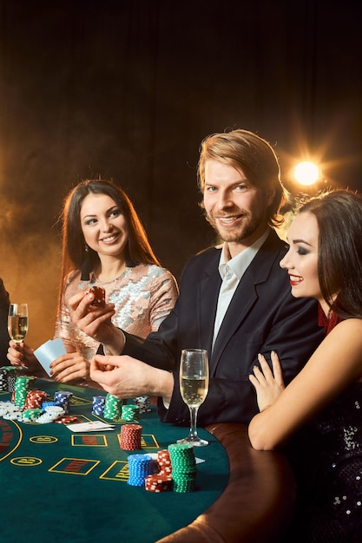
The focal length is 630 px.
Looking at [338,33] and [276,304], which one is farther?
[338,33]

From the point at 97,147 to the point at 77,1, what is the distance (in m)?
1.44

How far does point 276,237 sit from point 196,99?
4.20 metres

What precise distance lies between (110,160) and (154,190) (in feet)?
1.75

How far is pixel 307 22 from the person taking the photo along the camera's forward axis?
6074mm

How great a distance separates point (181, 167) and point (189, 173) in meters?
0.10

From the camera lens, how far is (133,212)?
377 centimetres

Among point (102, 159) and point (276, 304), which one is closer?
point (276, 304)

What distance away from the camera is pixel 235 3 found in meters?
6.30

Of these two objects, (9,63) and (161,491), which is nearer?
(161,491)

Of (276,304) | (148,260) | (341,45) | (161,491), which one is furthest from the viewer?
(341,45)

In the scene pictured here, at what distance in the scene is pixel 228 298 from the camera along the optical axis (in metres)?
2.53

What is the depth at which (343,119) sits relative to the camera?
610 centimetres

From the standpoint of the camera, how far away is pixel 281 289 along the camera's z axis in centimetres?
233

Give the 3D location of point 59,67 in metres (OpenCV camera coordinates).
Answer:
(-1.21, -2.03, 6.30)

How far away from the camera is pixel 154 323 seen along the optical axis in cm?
364

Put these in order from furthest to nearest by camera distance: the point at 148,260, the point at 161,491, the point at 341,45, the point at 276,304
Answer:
1. the point at 341,45
2. the point at 148,260
3. the point at 276,304
4. the point at 161,491

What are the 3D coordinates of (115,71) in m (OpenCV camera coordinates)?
(-0.66, -2.02, 6.40)

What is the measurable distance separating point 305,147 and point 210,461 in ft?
16.0

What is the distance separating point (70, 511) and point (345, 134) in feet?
18.0

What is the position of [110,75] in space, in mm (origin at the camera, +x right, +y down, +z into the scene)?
(-711, -1988, 6406)

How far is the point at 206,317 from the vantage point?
2.54 m

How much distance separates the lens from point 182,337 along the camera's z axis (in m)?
2.61
